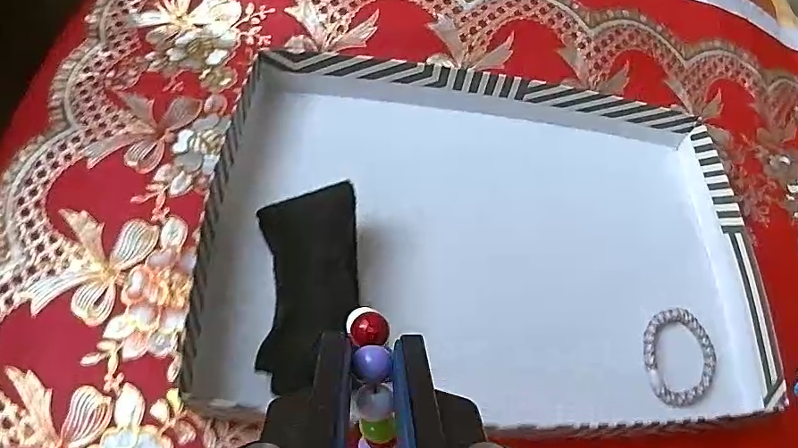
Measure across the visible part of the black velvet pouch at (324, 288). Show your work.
Real span: about 4.0 cm
Opposite edges: (276, 288), (358, 288)
Apparent span = 358 - 276 = 82 px
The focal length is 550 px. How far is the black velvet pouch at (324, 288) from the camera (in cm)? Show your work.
Distance from the camera = focal length * real span / apparent span = 550 * 4.0 / 82 = 26.8 cm
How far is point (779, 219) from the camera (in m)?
0.364
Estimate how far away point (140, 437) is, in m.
0.239
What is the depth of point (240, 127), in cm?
31.5
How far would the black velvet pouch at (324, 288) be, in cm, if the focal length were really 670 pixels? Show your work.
Distance from the camera = focal length * real span / apparent span = 670 * 4.0 / 82 = 32.7 cm
